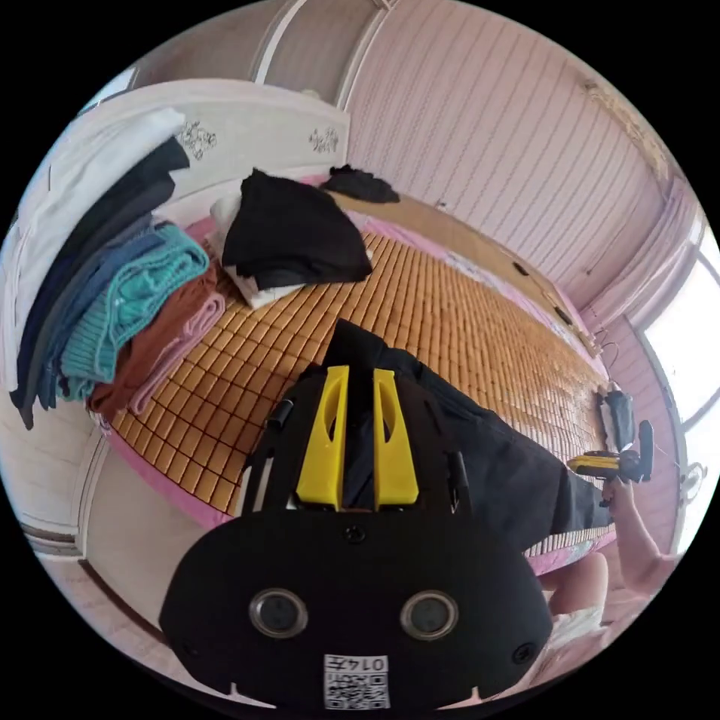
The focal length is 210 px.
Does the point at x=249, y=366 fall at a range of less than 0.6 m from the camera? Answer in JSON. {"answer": true}
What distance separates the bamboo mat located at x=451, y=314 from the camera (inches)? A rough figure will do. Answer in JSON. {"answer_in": 20}
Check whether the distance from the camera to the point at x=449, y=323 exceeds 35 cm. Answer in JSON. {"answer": true}
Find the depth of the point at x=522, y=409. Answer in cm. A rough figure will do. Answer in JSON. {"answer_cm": 40}
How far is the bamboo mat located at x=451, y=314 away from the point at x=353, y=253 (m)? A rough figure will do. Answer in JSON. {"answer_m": 0.29}
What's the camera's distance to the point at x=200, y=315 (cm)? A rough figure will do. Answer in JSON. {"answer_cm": 28}
